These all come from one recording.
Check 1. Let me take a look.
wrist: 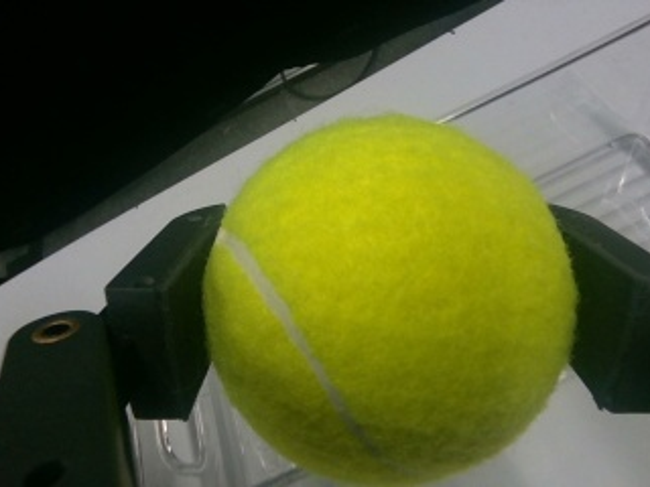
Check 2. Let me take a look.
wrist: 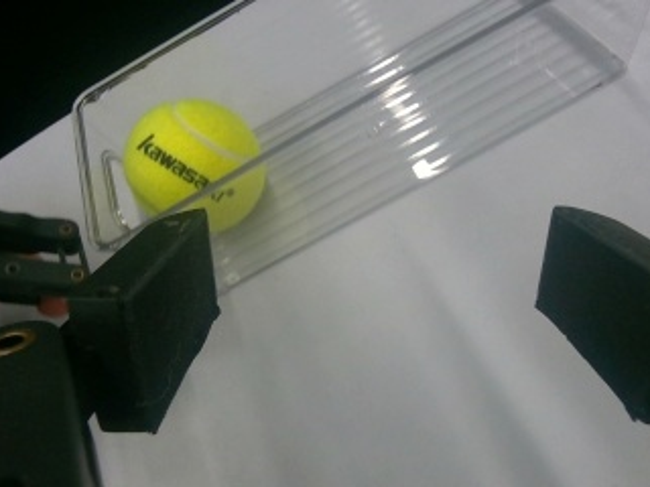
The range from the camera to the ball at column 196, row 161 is 201 mm.
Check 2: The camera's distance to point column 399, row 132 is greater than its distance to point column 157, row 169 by 43 mm.
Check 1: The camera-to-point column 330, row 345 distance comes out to 64 mm.
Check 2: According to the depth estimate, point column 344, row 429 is 189 mm from the camera.
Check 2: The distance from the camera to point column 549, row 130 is 218 mm.
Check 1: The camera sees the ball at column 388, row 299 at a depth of 63 mm.
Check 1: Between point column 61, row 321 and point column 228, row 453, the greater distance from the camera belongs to point column 228, row 453.
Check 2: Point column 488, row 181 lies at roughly 217 mm from the camera.
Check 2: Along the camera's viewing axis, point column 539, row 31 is 243 mm out.
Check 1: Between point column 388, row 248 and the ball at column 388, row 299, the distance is 7 mm.
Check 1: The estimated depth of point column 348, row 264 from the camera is 64 mm.
